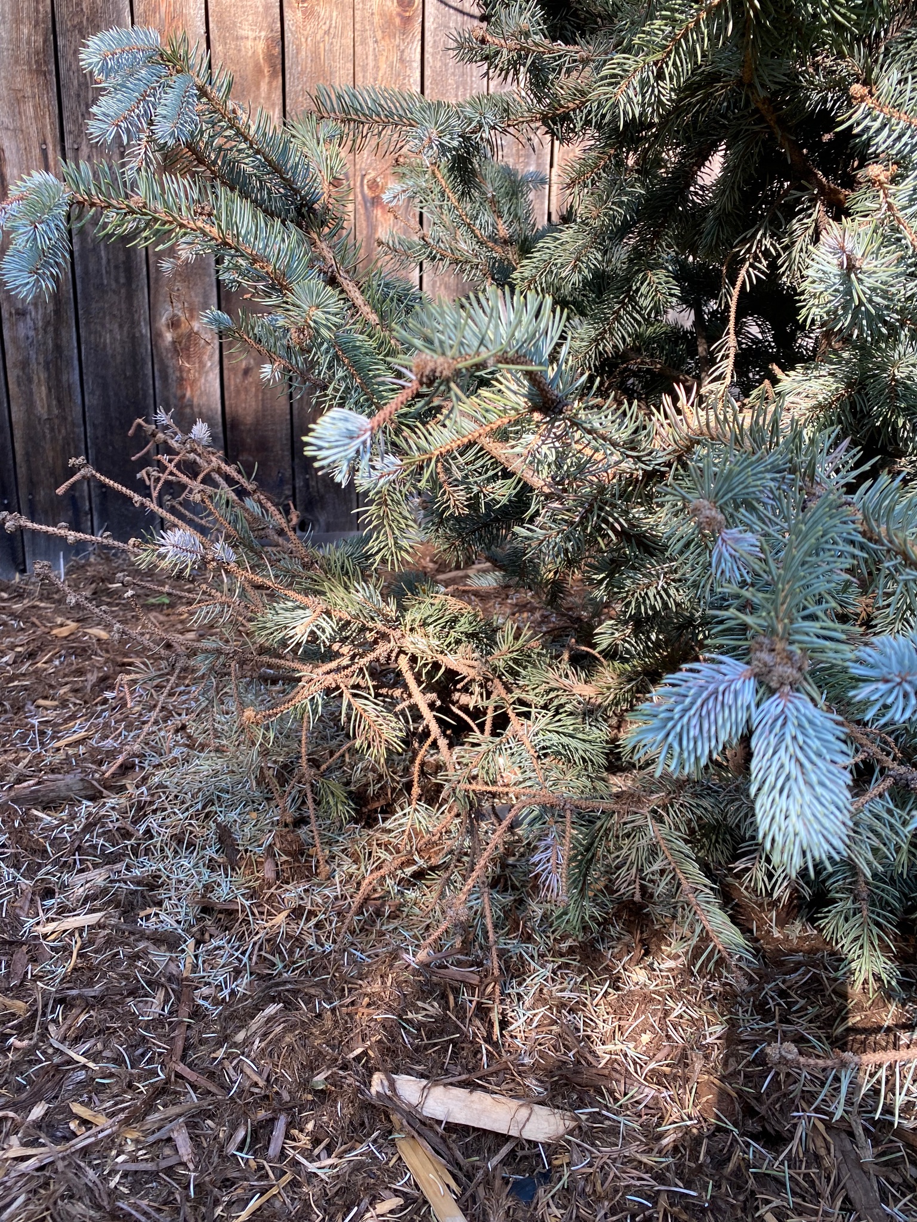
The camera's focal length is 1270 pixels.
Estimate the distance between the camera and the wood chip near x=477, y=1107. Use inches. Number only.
32.0
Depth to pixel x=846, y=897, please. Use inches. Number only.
32.0
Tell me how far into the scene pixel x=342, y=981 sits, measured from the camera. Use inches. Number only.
34.8
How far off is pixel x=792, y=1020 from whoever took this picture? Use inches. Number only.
33.0
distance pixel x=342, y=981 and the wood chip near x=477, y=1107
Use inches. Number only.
5.2
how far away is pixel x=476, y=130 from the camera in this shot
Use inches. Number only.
36.6
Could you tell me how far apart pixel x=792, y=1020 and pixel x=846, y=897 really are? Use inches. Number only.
3.8
